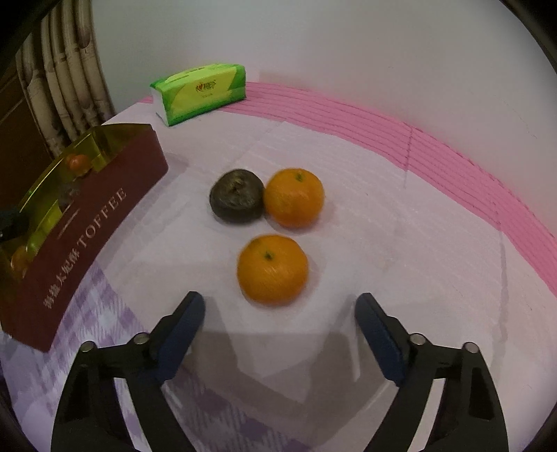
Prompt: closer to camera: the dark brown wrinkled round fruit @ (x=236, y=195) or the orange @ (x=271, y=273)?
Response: That's the orange.

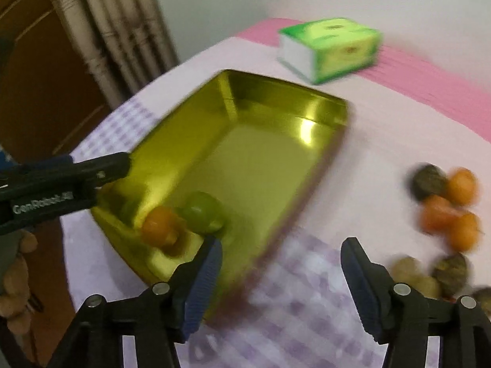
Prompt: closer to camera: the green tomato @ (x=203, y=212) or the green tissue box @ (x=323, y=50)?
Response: That's the green tomato.

